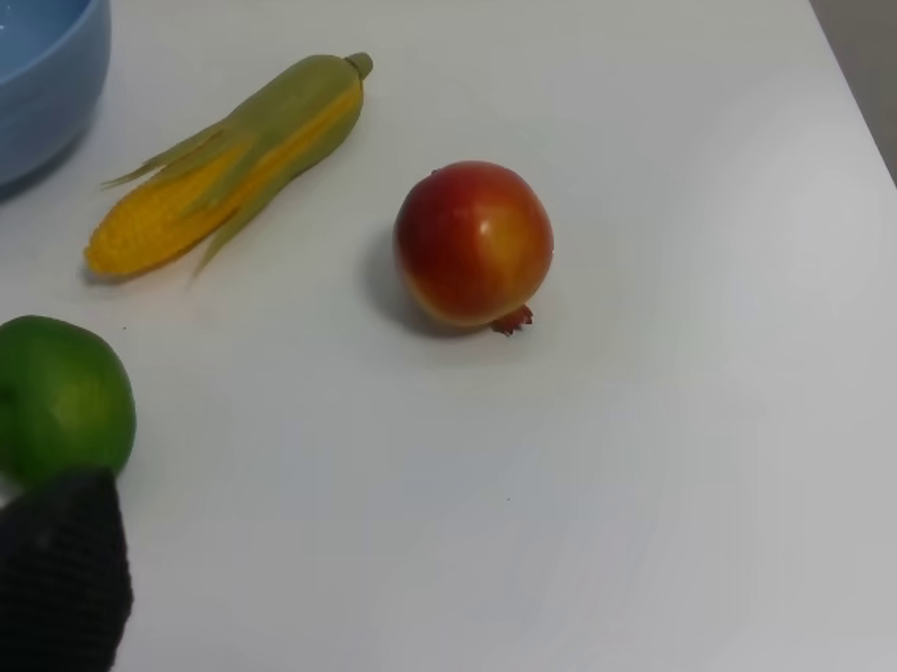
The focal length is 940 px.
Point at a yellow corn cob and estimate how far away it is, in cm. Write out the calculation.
Pixel: (217, 177)
Opposite edges: (90, 267), (362, 93)
Size in the image = sqrt((362 - 90)^2 + (267 - 93)^2) = 323 px
True size: about 17.4 cm
Depth = focal length * true size / size in the image = 940 * 17.4 / 323 = 50.6 cm
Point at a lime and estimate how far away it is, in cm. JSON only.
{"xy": [68, 413], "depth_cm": 37.1}
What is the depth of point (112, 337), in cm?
46.6
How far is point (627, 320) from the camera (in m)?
0.479
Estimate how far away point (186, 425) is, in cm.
43.6
